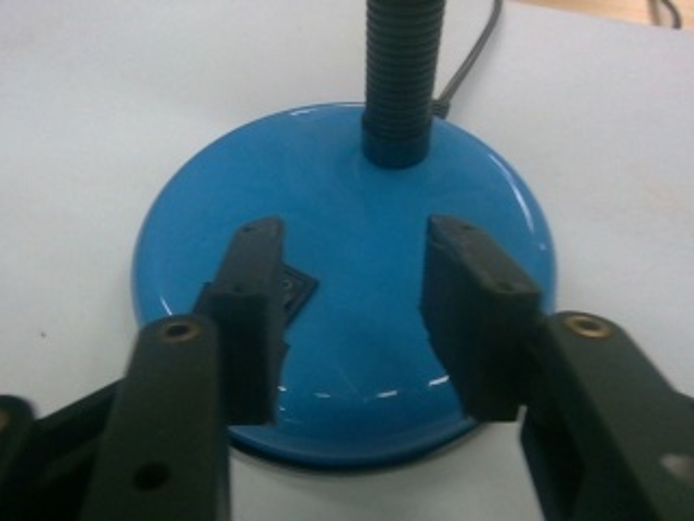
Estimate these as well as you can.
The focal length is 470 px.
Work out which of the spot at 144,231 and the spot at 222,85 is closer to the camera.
spot at 144,231
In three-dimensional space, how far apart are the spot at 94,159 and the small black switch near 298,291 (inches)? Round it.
5
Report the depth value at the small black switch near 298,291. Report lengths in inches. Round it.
5
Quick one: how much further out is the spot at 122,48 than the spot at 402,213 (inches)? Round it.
4
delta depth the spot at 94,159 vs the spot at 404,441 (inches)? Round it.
3
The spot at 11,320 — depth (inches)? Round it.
6
